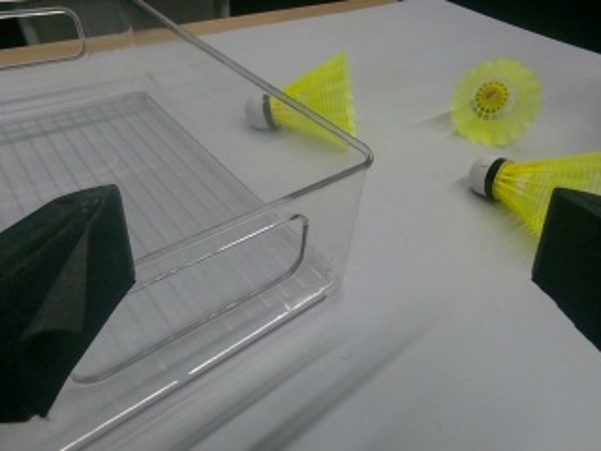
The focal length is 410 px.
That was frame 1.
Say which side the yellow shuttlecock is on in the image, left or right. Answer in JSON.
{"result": "right"}
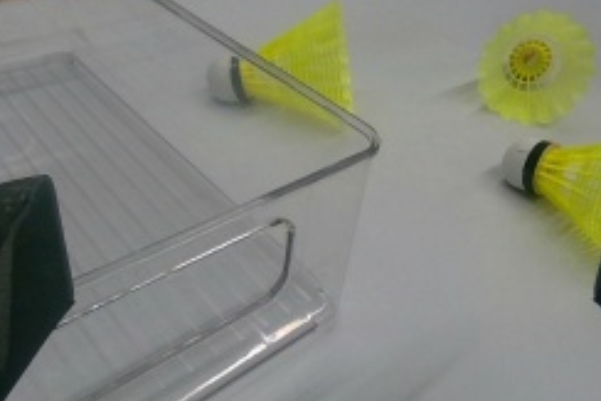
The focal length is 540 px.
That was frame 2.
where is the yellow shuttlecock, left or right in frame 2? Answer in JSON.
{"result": "right"}
